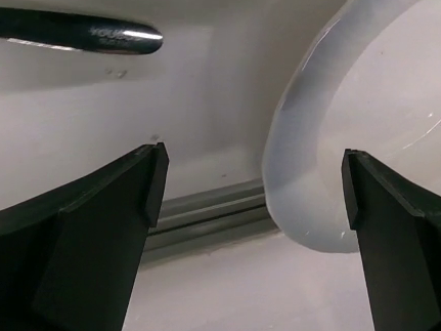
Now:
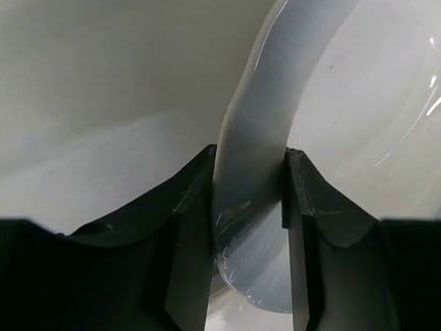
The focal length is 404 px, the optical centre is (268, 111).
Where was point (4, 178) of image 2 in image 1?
[159, 67]
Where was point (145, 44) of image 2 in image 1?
[299, 2]
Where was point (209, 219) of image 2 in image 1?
on the gripper
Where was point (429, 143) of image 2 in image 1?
[440, 161]
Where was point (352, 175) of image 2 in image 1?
hidden
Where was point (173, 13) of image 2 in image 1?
out of view
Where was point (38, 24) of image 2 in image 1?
out of view
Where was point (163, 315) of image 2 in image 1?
on the gripper
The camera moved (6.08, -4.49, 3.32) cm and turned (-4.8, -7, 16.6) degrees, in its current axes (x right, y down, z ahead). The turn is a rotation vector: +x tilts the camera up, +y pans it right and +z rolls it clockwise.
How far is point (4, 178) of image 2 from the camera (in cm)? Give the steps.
In image 1: (159, 67)
Lens distortion: small
Corrected for the turn = (159, 67) rotated by (4.8, 7, -16.6) degrees = (196, 60)
Disparity in x = 196 − 4 = 192 px
Pixels from centre = 196 − 268 = -72 px
Depth = (focal length × move right − pixels from centre × move ahead) ÷ disparity = (404 × 6.08 − (-72) × 3.32) ÷ 192 = (2456.32 − (-239.04)) ÷ 192 = 2695.36 ÷ 192 = 14.0 cm
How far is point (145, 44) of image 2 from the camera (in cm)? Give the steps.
In image 1: (299, 2)
Lens distortion: small
Corrected for the turn = (299, 2) rotated by (4.8, 7, -16.6) degrees = (311, -48)
Disparity in x = 311 − 145 = 166 px
Pixels from centre = 311 − 268 = 43 px
Depth = (focal length × move right − pixels from centre × move ahead) ÷ disparity = (404 × 6.08 − 43 × 3.32) ÷ 166 = (2456.32 − 142.76) ÷ 166 = 2313.56 ÷ 166 = 13.9 cm
